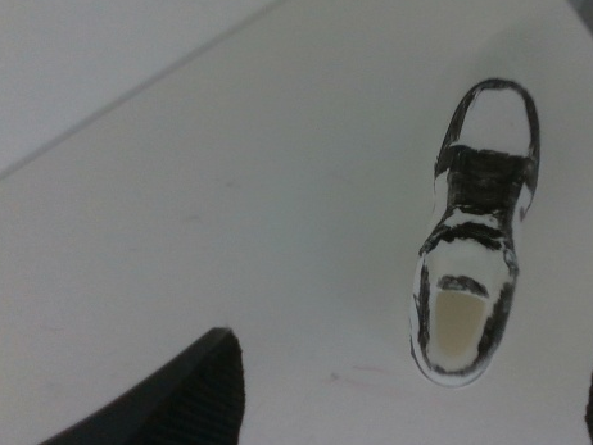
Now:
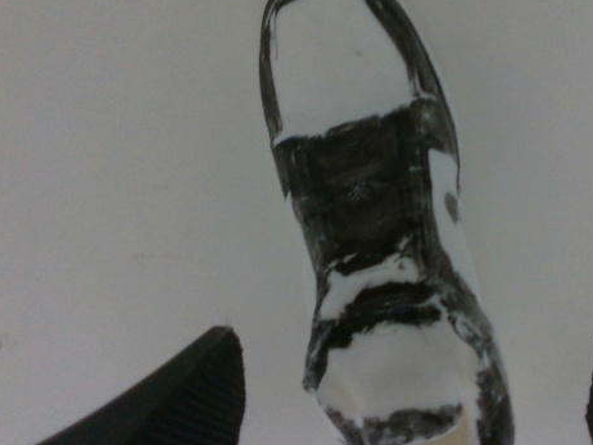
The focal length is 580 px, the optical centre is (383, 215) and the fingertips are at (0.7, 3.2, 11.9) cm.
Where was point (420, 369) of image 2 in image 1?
[479, 266]
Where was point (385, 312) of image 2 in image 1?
[475, 234]
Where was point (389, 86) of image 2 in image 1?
[519, 145]
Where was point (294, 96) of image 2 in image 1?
[471, 128]
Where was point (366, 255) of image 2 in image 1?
[476, 209]
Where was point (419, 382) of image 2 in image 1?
[477, 271]
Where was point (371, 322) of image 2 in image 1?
[466, 236]
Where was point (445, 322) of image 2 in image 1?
[501, 251]
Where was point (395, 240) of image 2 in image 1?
[492, 209]
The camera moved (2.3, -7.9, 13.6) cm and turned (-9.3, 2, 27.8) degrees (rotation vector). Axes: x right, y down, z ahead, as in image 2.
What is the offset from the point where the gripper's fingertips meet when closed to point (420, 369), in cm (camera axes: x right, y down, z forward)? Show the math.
Same point in image 1: (479, 266)
Lens distortion: small
Without the rotation = (479, 266) rotated by (9.3, -2, -27.8) degrees = (450, 129)
Shift in y = 129 − 369 = -240 px
Pixels from centre = 129 − 215 = -86 px
Depth = (focal length × move down − pixels from centre × move ahead) ÷ shift = (580 × (-7.9) − (-86) × 13.6) ÷ (-240) = (-4582 − (-1169.6)) ÷ (-240) = -3412.4 ÷ (-240) = 14.2 cm
Right of the camera = (x − centre x) × depth ÷ focal length = (420 − 383) × 14.2 ÷ 580 = 0.9 cm
Down from the camera = (y − centre y) × depth ÷ focal length = (369 − 215) × 14.2 ÷ 580 = 3.8 cm
Offset = (right, down, depth) − fingertips = (0.9, 3.8, 14.2) − (0.7, 3.2, 11.9) = (0.2, 0.6, 2.3) cm
If I closed now, would that point be between the fingertips? no
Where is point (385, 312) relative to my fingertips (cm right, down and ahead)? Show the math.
Same point in image 1: (475, 234)
Lens distortion: small
Without the rotation = (475, 234) rotated by (9.3, -2, -27.8) degrees = (432, 102)
Shift in y = 102 − 312 = -210 px
Pixels from centre = 102 − 215 = -113 px
Depth = (focal length × move down − pixels from centre × move ahead) ÷ shift = (580 × (-7.9) − (-113) × 13.6) ÷ (-210) = (-4582 − (-1536.8)) ÷ (-210) = -3045.2 ÷ (-210) = 14.5 cm
Right of the camera = (x − centre x) × depth ÷ focal length = (385 − 383) × 14.5 ÷ 580 = 0.1 cm
Down from the camera = (y − centre y) × depth ÷ focal length = (312 − 215) × 14.5 ÷ 580 = 2.4 cm
Offset = (right, down, depth) − fingertips = (0.1, 2.4, 14.5) − (0.7, 3.2, 11.9) = (-0.6, -0.8, 2.6) cm
If I closed now, would that point be between the fingertips? no
